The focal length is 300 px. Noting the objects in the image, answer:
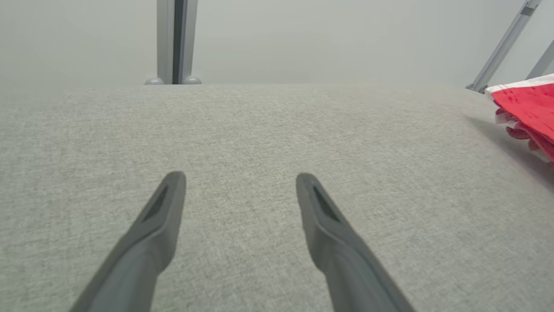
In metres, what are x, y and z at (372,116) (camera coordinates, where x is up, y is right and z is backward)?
(0.038, 0.093, -0.297)

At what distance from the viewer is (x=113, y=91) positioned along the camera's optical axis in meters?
0.24

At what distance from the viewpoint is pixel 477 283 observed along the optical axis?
0.517 ft

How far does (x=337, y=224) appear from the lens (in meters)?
0.08

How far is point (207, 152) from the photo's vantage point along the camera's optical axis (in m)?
0.19

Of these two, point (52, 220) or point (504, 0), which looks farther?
point (504, 0)

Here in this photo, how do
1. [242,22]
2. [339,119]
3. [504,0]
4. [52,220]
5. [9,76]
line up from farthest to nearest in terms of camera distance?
1. [504,0]
2. [242,22]
3. [9,76]
4. [339,119]
5. [52,220]

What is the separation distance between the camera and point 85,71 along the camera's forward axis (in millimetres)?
479

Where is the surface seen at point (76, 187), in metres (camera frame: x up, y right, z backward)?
(-0.017, -0.104, -0.143)

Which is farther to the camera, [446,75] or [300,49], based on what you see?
[446,75]

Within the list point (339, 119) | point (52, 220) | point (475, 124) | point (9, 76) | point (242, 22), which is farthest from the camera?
point (242, 22)

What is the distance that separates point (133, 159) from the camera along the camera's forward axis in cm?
17.0

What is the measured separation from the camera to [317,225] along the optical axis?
0.261 ft

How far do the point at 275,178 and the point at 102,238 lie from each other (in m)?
0.10

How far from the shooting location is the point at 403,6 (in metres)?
0.72

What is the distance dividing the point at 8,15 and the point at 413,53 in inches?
34.59

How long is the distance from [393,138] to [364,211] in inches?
4.36

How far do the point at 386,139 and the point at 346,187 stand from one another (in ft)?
0.30

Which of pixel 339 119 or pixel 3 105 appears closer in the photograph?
pixel 3 105

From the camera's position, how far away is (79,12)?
0.43 m

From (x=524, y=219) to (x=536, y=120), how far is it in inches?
5.33

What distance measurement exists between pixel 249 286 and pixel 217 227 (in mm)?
33

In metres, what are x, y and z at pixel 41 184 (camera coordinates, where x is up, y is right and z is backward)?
(-0.015, -0.121, -0.139)
